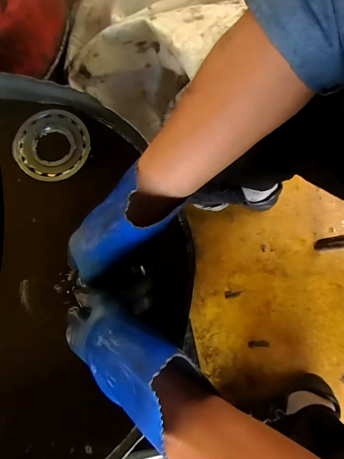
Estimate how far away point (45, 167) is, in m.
0.45
